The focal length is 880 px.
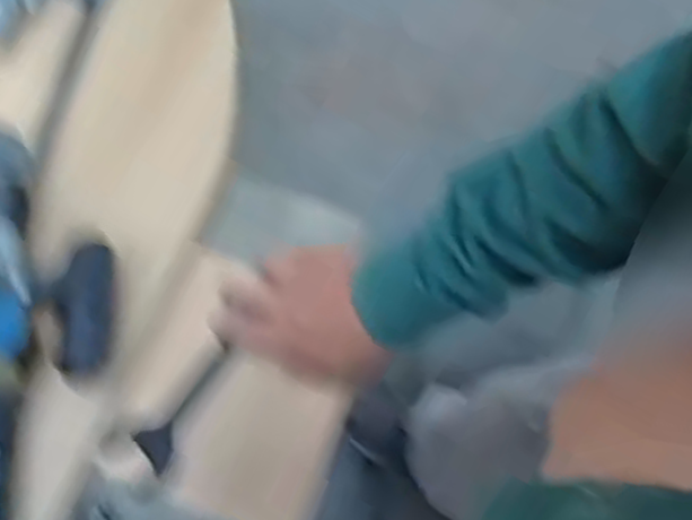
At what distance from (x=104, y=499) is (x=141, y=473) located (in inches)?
1.33

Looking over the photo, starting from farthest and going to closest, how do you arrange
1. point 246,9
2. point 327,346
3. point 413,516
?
point 246,9 → point 413,516 → point 327,346

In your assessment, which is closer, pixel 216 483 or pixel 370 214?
pixel 216 483

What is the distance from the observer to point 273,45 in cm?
172.3

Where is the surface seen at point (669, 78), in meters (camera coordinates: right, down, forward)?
(0.147, -0.083, 0.409)

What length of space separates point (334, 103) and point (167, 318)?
1.145 meters

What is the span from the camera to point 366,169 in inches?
69.36

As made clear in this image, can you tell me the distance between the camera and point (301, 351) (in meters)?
0.603

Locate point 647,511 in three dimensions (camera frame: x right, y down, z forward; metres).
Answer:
(0.062, 0.052, 0.192)

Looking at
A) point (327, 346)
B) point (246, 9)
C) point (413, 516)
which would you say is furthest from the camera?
point (246, 9)

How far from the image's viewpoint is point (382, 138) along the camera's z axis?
69.40 inches

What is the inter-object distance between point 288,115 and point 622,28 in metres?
0.667

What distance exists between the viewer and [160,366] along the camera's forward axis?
0.656m

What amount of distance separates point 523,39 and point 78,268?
1359 mm

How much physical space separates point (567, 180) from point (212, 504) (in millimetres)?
346

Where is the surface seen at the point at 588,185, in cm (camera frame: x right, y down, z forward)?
(12.2, -3.8, 45.2)

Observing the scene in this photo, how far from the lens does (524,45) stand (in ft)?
5.717

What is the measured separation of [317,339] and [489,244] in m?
0.152

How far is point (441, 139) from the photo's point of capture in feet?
5.806

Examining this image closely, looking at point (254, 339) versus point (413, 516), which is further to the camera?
point (413, 516)

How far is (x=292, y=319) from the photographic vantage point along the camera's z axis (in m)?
0.607

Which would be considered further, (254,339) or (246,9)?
(246,9)

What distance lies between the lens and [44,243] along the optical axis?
0.637m
